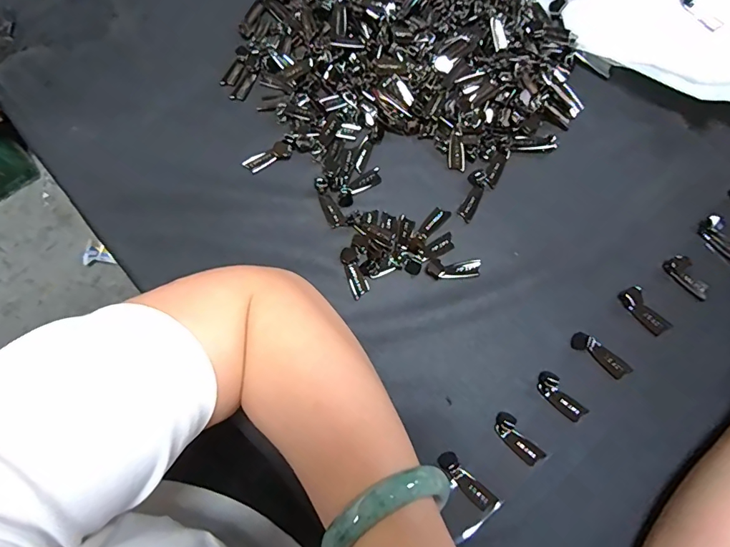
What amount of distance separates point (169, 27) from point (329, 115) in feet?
0.55

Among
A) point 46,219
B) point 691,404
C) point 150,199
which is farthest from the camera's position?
point 46,219

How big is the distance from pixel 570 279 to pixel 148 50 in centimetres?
38.7

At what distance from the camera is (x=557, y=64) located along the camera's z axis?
0.36 meters

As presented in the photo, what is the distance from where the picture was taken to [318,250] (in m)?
0.33

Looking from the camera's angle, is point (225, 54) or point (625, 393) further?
point (225, 54)

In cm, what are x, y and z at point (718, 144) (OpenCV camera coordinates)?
(27.6, -10.0, 34.9)

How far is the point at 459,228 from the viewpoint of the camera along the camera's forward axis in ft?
1.10

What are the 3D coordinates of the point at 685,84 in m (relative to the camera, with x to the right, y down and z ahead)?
(0.241, -0.142, 0.335)

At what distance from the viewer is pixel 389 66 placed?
357 millimetres

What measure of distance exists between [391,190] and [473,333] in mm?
123

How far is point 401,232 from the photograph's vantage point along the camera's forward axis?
1.090 ft

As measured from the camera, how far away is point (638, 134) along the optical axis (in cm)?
35.3

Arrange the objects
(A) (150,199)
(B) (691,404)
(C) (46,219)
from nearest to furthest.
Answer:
(B) (691,404) → (A) (150,199) → (C) (46,219)

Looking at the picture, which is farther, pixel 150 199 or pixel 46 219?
pixel 46 219

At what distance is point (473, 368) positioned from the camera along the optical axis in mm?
309

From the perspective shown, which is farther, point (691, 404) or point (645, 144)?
point (645, 144)

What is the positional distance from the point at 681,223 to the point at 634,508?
0.671ft

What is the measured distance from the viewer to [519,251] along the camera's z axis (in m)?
0.33

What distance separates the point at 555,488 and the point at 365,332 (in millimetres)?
161

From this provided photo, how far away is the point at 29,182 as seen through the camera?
1.17 meters

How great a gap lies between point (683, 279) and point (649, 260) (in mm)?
26

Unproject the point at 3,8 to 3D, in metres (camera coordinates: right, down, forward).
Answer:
(-0.315, -0.231, 0.390)
